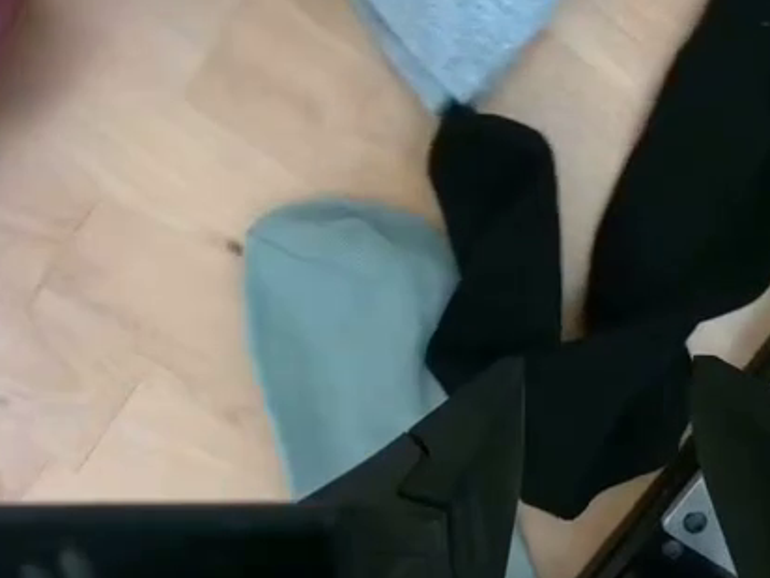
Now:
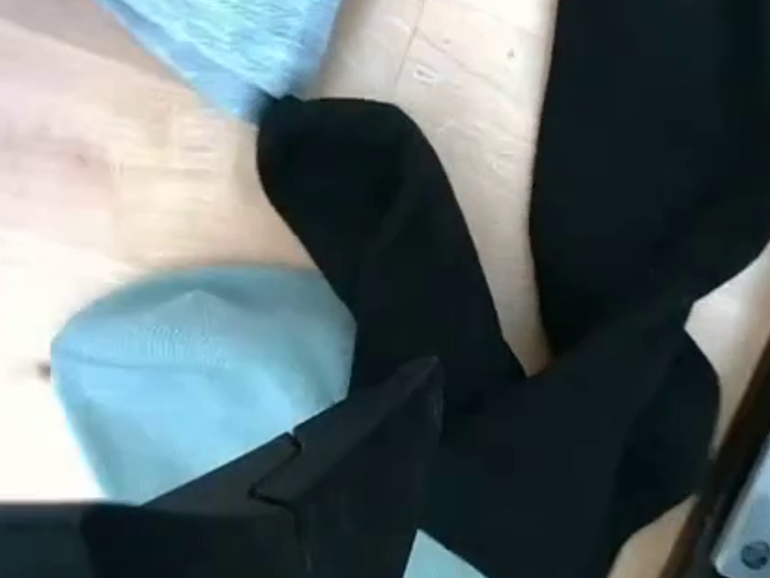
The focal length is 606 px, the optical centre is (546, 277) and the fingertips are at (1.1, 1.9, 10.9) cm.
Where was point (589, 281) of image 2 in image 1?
[629, 286]
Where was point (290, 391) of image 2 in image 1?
[403, 306]
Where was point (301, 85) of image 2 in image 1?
[478, 101]
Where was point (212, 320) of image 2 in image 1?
[365, 243]
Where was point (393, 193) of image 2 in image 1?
[517, 196]
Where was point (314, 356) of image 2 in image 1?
[426, 289]
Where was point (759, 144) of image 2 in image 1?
out of view
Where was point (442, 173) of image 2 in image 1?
[553, 187]
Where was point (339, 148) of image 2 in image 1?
[490, 149]
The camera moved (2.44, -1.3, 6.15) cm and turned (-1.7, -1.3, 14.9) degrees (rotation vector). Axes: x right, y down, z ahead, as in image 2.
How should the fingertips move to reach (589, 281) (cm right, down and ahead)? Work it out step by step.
Match in image 1: (629, 286)
Lens distortion: small
With the camera's turn undone = (629, 286) rotated by (1.7, 1.3, -14.9) degrees = (640, 245)
Disparity in x = 640 - 589 = 51 px
Pixels from centre = 640 - 546 = 94 px
Depth = (focal length * move right - pixels from centre * move ahead) / disparity = (606 * 2.44 - 94 * 6.15) / 51 = (1478.64 - 578.1) / 51 = 900.54 / 51 = 17.7 cm
Right of the camera = (x - centre x) * depth / focal length = (589 - 546) * 17.7 / 606 = 1.3 cm
Down from the camera = (y - centre y) * depth / focal length = (281 - 277) * 17.7 / 606 = 0.1 cm
Offset = (right, down, depth) - fingertips = (1.3, 0.1, 17.7) - (1.1, 1.9, 10.9) = (0.2, -1.8, 6.8) cm
Would the fingertips close on that exact spot? no
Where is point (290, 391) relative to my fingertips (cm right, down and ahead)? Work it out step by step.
Match in image 1: (403, 306)
Lens distortion: small
With the camera's turn undone = (403, 306) rotated by (1.7, 1.3, -14.9) degrees = (427, 322)
Disparity in x = 427 - 290 = 137 px
Pixels from centre = 427 - 546 = -119 px
Depth = (focal length * move right - pixels from centre * move ahead) / disparity = (606 * 2.44 - (-119) * 6.15) / 137 = (1478.64 - (-731.85)) / 137 = 2210.49 / 137 = 16.1 cm
Right of the camera = (x - centre x) * depth / focal length = (290 - 546) * 16.1 / 606 = -6.8 cm
Down from the camera = (y - centre y) * depth / focal length = (391 - 277) * 16.1 / 606 = 3.0 cm
Offset = (right, down, depth) - fingertips = (-6.8, 3.0, 16.1) - (1.1, 1.9, 10.9) = (-7.9, 1.1, 5.2) cm
Would the fingertips close on that exact spot? no
